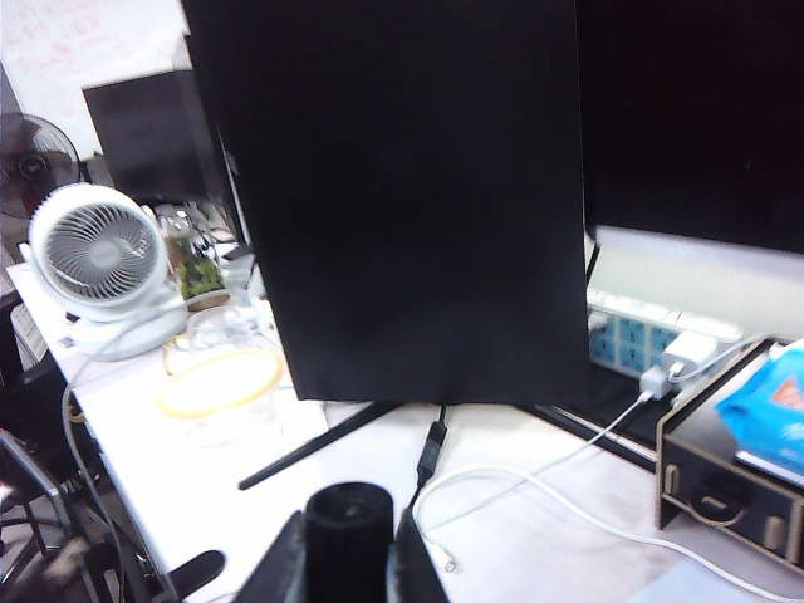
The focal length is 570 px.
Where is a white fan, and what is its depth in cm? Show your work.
Position in the image: (96, 248)
Opposite edges: (60, 189), (154, 346)
Size in the image = √((154 − 60)² + (346 − 189)²) = 183 px
Real size ≈ 31.7 cm
Distance from the camera = focal length × real size ÷ size in the image = 570 × 31.7 ÷ 183 = 98.7 cm
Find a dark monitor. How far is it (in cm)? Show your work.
Position in the image: (403, 135)
Opposite edges: (244, 206), (580, 195)
Size in the image = √((580 − 244)² + (206 − 195)²) = 336 px
Real size ≈ 34.5 cm
Distance from the camera = focal length × real size ÷ size in the image = 570 × 34.5 ÷ 336 = 58.5 cm
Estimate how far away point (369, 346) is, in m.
0.663
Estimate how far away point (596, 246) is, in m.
0.594
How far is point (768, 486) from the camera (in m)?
0.416
